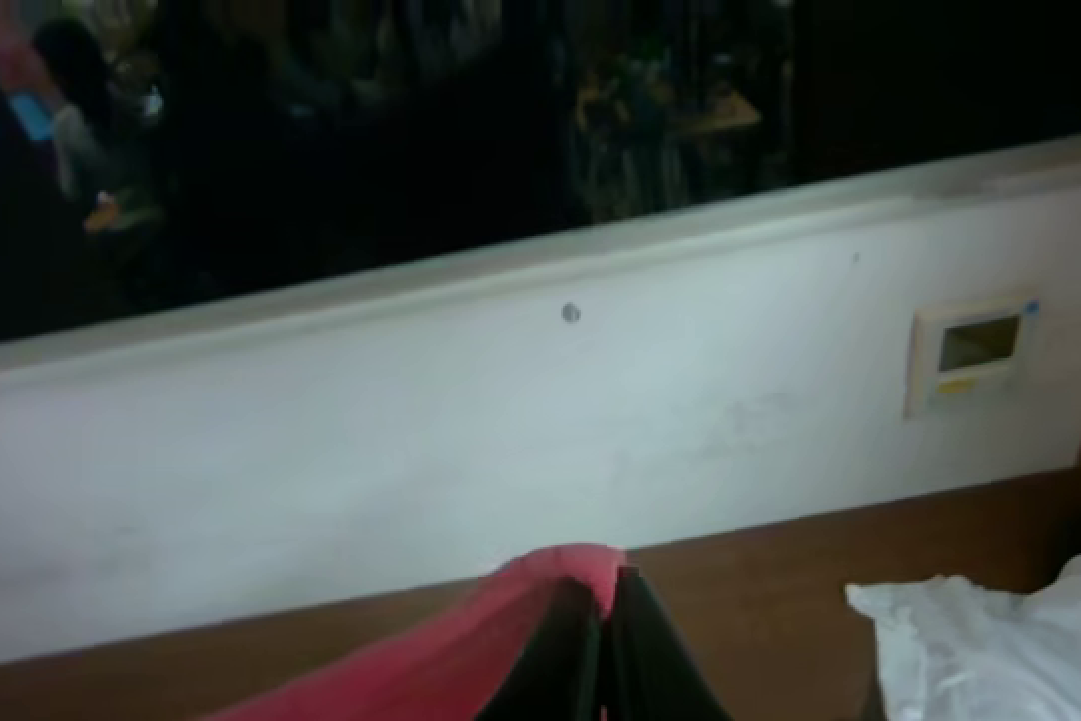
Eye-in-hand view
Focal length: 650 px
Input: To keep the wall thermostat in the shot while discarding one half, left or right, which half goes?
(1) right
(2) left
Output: 2
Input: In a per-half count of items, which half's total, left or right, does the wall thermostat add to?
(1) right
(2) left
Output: 1
